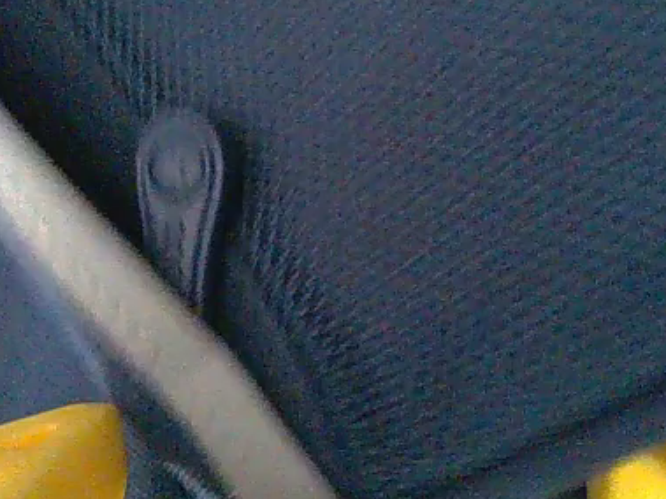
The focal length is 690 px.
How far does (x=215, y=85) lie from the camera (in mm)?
85

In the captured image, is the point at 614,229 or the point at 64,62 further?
the point at 64,62

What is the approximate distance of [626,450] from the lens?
7.4cm

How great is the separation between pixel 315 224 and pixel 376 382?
20mm

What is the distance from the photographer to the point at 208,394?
3.44 inches

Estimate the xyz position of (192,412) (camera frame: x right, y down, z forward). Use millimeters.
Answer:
(-17, 20, 87)

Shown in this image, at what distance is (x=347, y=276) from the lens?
8.3 cm

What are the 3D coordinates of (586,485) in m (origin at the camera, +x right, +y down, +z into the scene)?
(0.034, 0.032, 0.095)

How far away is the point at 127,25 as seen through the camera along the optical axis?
0.288 ft

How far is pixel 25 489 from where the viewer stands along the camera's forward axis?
7.2cm

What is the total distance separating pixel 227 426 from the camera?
8.7 cm

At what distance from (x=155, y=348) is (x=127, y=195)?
0.02 m

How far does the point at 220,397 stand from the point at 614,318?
0.155 feet

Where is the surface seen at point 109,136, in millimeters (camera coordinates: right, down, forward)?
(-30, -15, 92)

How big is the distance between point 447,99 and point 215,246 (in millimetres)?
34

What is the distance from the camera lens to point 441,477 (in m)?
0.08

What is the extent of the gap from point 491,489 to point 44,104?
0.08 m

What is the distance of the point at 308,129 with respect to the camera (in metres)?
0.08
